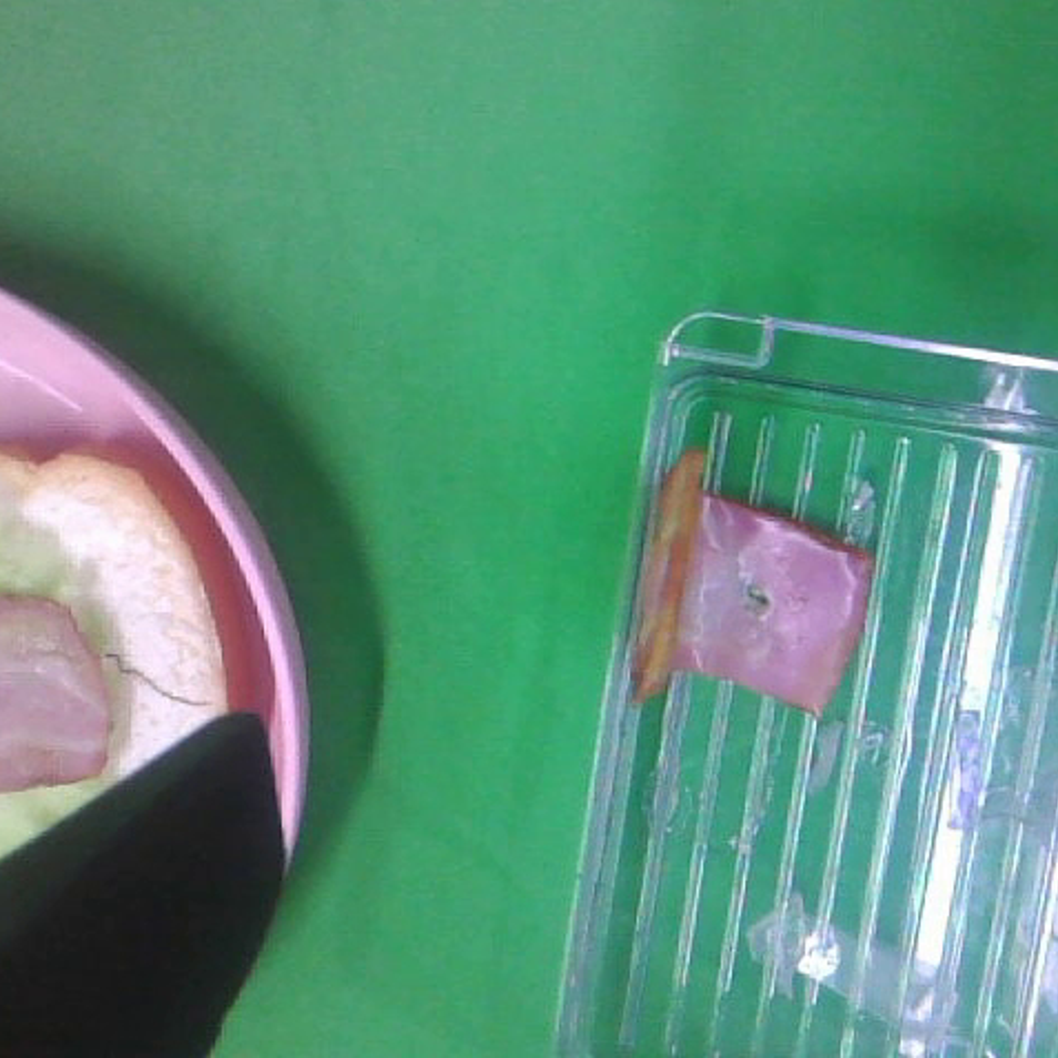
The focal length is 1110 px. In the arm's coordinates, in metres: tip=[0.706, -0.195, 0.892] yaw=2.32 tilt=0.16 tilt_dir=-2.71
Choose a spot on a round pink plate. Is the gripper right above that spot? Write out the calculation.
Round pink plate: pixel (52, 393)
Spot straight below the gripper: (639, 490)
Offset right in the picture ≈ -0.127 m
Offset up in the picture ≈ 0.023 m
Picture right, in the arm's axes = (cos(yaw), sin(yaw)) = (cos(2.32), sin(2.32)) = (-0.681, 0.732)
Picture up, in the arm's axes = (-sin(yaw), cos(yaw)) = (-0.732, -0.681)
Move = offset right · picture right + offset up · picture up = -0.127 · (-0.681, 0.732) + 0.023 · (-0.732, -0.681) = (0.070, -0.109) m
New position = tip + move = (0.706, -0.195) + (0.070, -0.109) = (0.776, -0.304) m
Length of the move = √(0.070² + (-0.109)²) = 0.130 m
Lined up (within 0.02 m)? 0.130 ≥ 0.02, so no
